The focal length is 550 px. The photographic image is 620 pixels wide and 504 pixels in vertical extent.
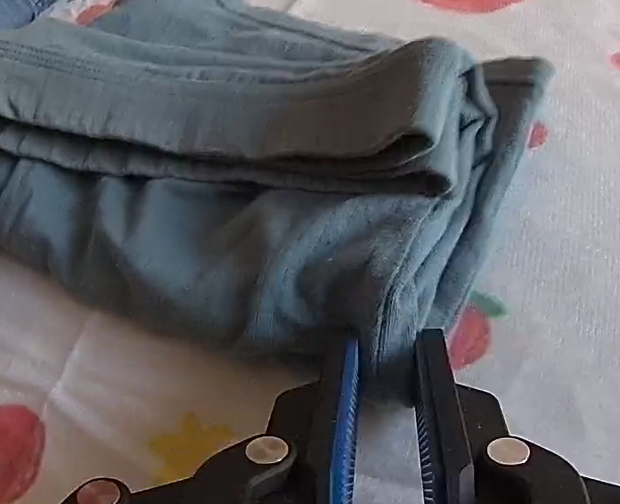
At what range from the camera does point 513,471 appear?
2.84 inches

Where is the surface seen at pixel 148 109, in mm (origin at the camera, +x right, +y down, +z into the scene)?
(-54, -46, 177)

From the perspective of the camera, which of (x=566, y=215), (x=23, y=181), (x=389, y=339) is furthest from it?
(x=23, y=181)

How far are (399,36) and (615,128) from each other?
0.336ft

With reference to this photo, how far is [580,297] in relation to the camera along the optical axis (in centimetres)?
13.8

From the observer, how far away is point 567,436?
11.7cm

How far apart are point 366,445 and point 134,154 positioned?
11.5 cm

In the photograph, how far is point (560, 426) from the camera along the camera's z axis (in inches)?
4.71

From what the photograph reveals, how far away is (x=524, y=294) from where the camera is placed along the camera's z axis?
0.143 metres

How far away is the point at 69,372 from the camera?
0.164 meters

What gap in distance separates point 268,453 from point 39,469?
0.350 ft

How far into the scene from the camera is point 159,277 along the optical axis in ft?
0.507

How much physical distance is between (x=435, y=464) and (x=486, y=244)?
8.0 cm

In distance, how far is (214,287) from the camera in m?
0.148

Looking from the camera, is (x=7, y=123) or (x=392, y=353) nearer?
(x=392, y=353)

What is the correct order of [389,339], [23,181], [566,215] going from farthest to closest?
[23,181], [566,215], [389,339]

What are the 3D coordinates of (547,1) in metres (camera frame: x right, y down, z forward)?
(0.107, -0.115, 0.224)

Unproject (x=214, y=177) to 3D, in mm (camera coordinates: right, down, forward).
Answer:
(-29, -22, 167)

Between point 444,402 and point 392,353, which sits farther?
point 392,353

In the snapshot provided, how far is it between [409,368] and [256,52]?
14.1 cm

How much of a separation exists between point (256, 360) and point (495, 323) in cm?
6.5

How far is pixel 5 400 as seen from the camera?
16.4 cm

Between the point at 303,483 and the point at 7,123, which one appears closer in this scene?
the point at 303,483
